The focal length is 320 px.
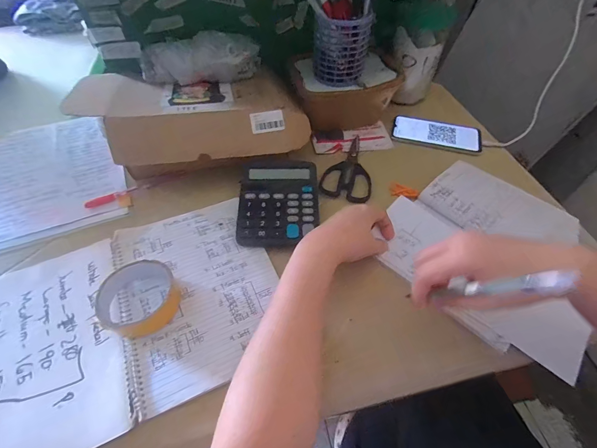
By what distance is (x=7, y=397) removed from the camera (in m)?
0.33

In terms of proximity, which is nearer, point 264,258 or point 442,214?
point 264,258

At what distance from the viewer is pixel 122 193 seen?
19.88 inches

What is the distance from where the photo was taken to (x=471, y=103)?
46.50 inches

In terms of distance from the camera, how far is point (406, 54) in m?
0.59

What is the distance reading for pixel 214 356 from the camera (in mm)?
348

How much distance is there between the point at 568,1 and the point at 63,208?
4.017ft

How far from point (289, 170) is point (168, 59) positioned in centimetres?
27.6

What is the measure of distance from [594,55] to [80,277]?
1.21 metres

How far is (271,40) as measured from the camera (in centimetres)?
58.2

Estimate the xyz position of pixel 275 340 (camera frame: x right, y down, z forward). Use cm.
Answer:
(-2.1, 10.9, 29.8)

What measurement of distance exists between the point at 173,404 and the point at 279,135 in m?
0.39

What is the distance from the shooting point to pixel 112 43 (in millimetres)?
547

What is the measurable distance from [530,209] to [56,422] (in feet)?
1.99

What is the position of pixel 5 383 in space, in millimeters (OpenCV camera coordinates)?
(-309, 169, 335)

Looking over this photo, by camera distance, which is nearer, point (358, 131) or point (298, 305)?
point (298, 305)

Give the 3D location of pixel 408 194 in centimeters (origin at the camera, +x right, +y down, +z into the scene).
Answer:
(17.7, -4.8, 50.9)

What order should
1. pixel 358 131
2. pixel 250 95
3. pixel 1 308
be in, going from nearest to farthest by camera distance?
1. pixel 1 308
2. pixel 250 95
3. pixel 358 131

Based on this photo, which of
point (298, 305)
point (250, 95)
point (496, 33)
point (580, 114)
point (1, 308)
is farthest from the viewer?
point (496, 33)

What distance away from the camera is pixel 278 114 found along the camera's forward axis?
487 millimetres

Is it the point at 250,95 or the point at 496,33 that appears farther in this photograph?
the point at 496,33

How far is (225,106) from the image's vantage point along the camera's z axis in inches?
19.24

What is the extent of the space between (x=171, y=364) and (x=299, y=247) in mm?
189
